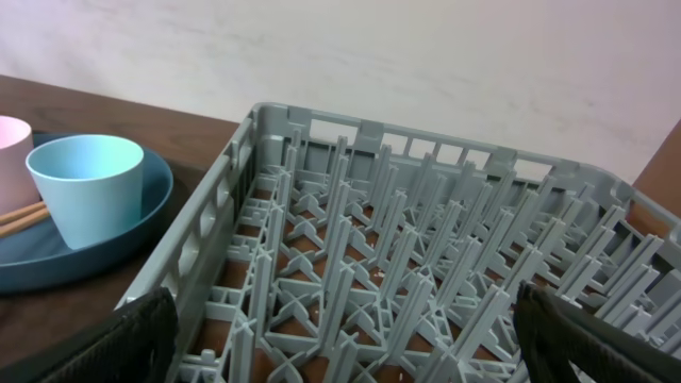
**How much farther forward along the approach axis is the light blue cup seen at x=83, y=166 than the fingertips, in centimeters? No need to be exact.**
20 cm

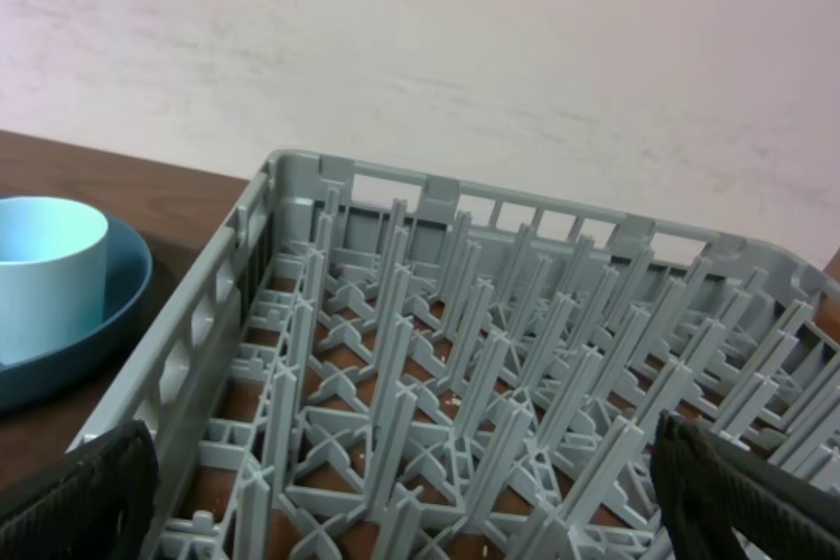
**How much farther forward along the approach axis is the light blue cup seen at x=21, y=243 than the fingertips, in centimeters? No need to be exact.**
20 cm

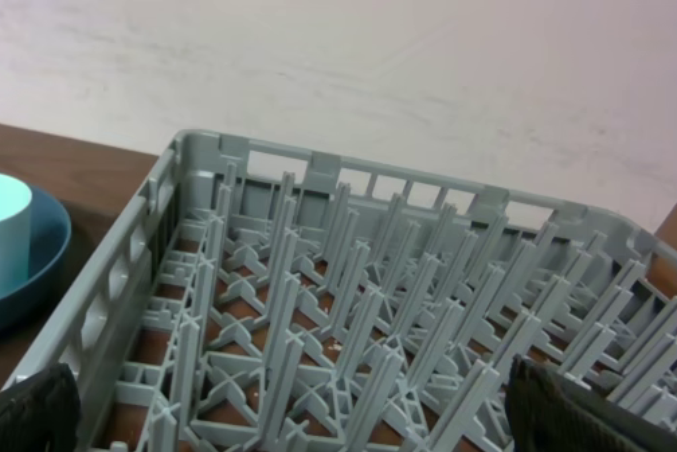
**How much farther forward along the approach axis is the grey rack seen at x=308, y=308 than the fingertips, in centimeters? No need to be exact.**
24 cm

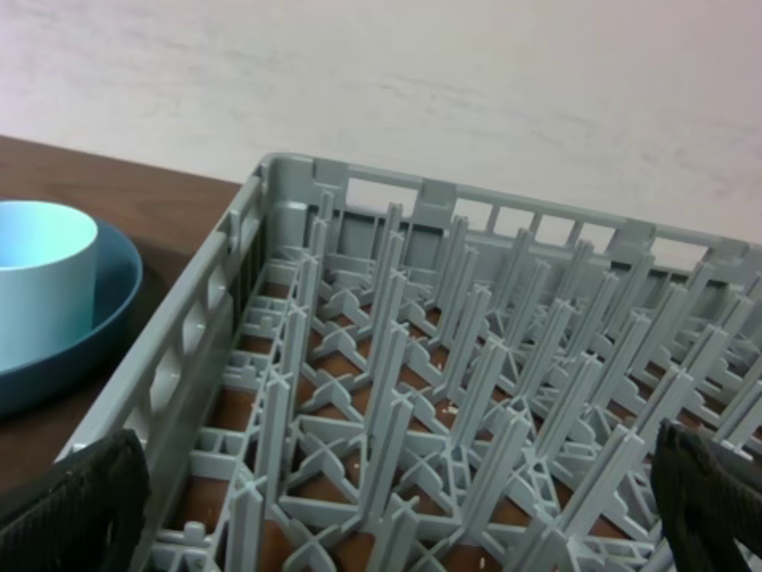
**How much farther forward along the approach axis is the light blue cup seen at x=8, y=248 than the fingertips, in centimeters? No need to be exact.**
20 cm

